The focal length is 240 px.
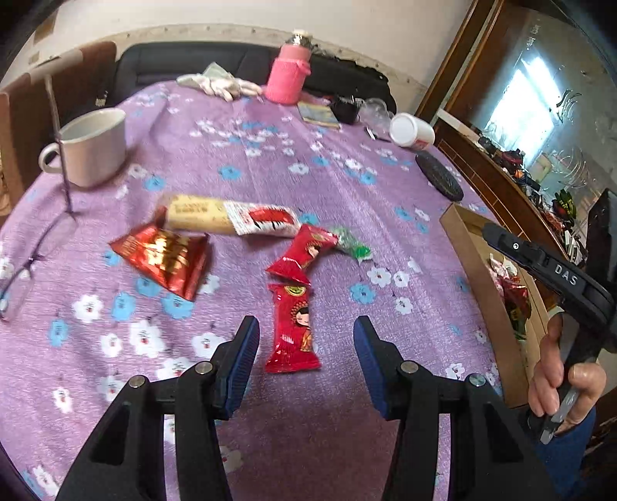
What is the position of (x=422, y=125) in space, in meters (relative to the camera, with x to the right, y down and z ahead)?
(0.278, -0.324, 0.457)

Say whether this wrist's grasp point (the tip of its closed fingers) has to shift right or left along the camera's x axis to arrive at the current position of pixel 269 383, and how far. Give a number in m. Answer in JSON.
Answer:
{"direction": "left", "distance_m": 0.023}

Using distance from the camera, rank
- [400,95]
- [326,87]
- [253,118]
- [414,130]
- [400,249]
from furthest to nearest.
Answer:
[400,95]
[326,87]
[414,130]
[253,118]
[400,249]

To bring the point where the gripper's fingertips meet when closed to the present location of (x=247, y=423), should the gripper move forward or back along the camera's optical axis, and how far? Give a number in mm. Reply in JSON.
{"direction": "back", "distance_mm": 20}

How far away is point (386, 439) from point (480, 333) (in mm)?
177

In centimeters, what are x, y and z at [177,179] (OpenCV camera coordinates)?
(-13.6, -8.4, 21.3)

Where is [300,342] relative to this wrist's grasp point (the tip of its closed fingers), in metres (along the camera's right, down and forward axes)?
(-0.004, 0.020, 0.018)

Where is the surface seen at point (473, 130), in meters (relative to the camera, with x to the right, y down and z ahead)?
(1.112, -0.862, 1.114)

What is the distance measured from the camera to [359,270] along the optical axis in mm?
213

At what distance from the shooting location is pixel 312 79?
112.5 centimetres

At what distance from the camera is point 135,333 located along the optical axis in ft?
0.383

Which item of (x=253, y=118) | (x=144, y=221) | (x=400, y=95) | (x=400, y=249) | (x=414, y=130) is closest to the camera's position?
(x=144, y=221)

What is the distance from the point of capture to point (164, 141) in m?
0.240

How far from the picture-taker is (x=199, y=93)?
38.9 cm

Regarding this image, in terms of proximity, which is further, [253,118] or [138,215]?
[253,118]

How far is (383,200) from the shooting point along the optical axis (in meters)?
0.296

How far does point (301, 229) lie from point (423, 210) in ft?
0.747

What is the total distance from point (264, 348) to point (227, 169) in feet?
0.656

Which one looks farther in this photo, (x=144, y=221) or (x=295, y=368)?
(x=144, y=221)

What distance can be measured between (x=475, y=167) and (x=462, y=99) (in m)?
0.559

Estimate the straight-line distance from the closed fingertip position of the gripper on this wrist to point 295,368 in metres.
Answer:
0.037

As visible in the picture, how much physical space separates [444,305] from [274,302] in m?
0.177

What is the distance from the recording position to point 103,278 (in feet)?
0.418

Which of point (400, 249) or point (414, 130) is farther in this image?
point (414, 130)

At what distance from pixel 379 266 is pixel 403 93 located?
6.198ft

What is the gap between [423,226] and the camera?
0.296 meters

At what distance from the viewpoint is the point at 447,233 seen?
31.2cm
